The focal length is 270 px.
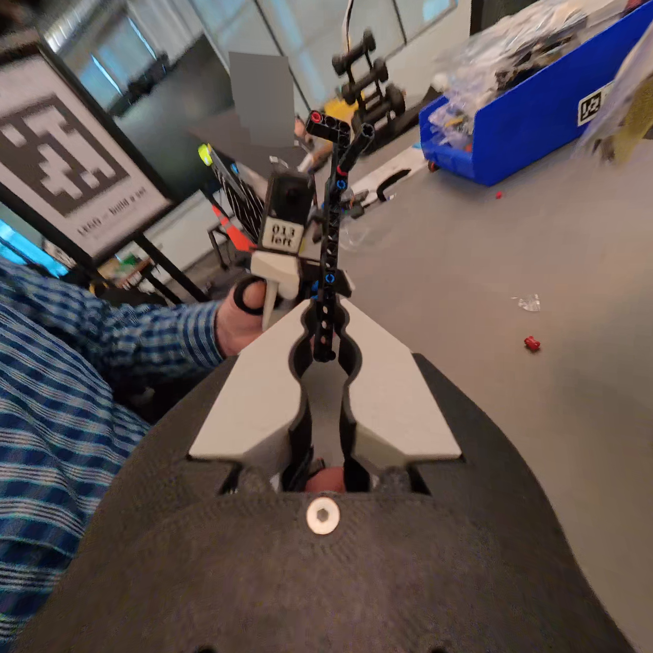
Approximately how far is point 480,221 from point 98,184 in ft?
2.238

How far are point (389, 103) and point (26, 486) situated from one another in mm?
1179

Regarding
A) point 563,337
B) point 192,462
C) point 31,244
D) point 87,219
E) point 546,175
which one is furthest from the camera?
point 31,244

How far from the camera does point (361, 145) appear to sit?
5.00 inches

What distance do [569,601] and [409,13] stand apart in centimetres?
559.1

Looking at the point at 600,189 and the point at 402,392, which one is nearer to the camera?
the point at 402,392

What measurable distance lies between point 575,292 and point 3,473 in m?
0.435

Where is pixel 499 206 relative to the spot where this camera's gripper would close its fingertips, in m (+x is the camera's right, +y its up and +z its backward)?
(0.222, 0.139, -0.200)

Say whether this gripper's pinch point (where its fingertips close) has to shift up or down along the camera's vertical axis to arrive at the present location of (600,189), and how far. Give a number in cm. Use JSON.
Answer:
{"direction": "up", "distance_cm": 12.6}

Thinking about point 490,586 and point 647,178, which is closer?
point 490,586

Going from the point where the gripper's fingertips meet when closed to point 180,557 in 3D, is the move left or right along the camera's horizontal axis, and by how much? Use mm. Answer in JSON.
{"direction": "left", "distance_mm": 24}

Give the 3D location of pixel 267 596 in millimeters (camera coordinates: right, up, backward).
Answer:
(-9, -40, -41)

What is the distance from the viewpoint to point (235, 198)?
6.181 feet

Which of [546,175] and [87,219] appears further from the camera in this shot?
[87,219]

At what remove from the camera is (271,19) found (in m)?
3.586

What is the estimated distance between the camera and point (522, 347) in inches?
8.46

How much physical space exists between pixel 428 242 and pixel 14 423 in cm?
45.0

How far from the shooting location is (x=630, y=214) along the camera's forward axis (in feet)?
0.802

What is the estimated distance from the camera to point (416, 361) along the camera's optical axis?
3.61 inches

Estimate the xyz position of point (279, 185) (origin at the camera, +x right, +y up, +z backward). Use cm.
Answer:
(-4.5, 13.5, -26.2)

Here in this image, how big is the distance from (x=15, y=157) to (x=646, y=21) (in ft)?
2.859

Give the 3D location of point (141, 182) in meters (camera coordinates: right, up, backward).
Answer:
(-0.394, 0.307, -0.583)

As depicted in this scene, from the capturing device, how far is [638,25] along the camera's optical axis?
0.950 feet

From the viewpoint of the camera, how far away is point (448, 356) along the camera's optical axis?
0.243m

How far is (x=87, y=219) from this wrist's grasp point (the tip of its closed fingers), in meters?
0.621

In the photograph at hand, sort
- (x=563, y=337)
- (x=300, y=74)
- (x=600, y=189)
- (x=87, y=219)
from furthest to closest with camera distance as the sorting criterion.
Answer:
(x=300, y=74)
(x=87, y=219)
(x=600, y=189)
(x=563, y=337)

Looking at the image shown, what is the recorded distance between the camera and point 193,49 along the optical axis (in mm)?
2676
